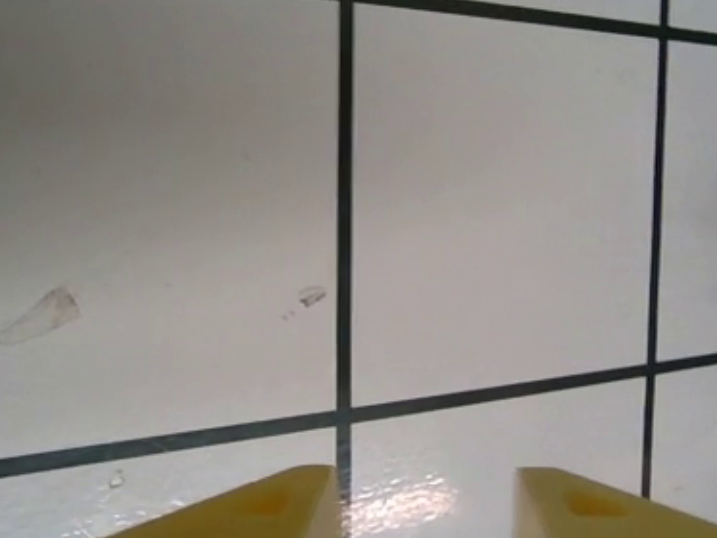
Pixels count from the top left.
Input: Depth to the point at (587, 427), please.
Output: 218 mm
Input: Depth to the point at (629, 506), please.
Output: 79 mm
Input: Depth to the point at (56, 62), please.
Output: 151 mm
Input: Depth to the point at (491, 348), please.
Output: 201 mm
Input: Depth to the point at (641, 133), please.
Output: 212 mm
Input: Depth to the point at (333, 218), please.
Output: 178 mm
